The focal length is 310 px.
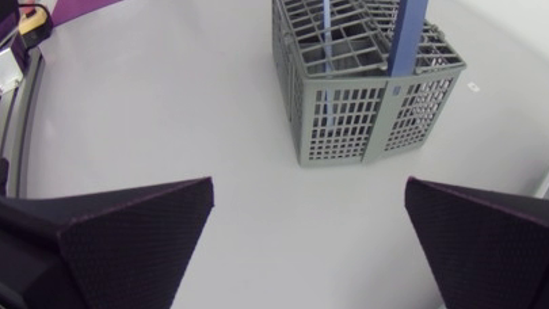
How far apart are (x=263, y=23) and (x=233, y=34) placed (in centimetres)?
5.8

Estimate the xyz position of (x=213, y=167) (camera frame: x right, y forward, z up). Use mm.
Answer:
(-63, 313, -14)

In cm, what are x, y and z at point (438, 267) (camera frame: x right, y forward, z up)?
(4.6, 7.7, -3.5)

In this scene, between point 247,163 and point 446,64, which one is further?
point 247,163

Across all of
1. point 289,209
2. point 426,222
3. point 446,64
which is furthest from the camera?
point 289,209

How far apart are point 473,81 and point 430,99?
0.224 metres

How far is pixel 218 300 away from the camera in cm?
23.2

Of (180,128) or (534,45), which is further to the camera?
(534,45)

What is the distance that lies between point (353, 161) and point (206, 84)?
213 mm

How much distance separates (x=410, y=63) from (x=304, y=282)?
0.630ft

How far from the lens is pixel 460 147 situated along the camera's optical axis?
0.316 meters

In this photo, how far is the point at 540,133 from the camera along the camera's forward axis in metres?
0.318

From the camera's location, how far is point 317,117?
0.242m

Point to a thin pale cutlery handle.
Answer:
(326, 14)

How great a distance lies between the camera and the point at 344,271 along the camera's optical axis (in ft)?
0.800

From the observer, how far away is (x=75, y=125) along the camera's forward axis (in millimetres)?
352

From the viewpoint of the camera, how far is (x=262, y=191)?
0.295 meters

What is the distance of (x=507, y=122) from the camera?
0.334 metres
